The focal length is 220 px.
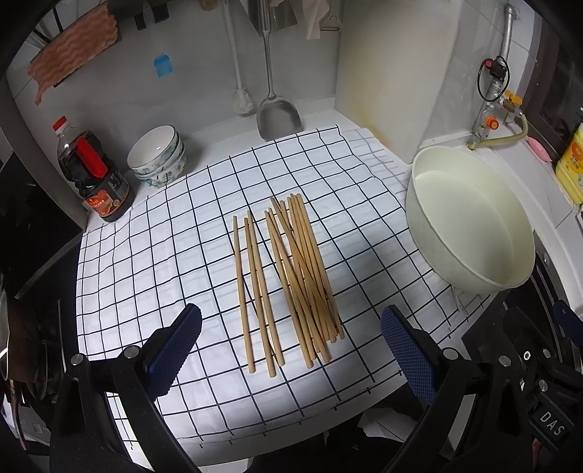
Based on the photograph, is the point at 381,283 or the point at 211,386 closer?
the point at 211,386

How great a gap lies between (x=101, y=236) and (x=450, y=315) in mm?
662

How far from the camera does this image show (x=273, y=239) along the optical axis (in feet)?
1.092

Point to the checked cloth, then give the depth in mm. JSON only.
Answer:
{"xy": [152, 255], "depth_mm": 330}

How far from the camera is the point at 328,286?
0.964 feet

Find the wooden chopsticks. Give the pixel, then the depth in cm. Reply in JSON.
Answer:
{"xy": [287, 276], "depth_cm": 30.3}

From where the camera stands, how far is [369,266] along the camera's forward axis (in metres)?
0.307

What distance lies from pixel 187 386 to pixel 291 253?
24.2cm

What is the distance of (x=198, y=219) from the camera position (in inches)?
14.19

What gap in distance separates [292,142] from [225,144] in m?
0.166

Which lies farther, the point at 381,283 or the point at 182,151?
the point at 182,151

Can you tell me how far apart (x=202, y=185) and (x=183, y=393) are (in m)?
0.347

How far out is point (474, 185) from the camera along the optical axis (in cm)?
35.1

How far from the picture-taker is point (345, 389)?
0.223m

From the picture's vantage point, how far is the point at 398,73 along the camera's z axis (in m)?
0.300

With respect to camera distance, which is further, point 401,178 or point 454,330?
point 401,178

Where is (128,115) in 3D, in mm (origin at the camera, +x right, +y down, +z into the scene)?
(-337, -264, 313)

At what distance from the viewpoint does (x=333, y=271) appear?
30.7 centimetres

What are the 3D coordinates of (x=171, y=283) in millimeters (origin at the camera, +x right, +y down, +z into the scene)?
(-183, 63, 304)
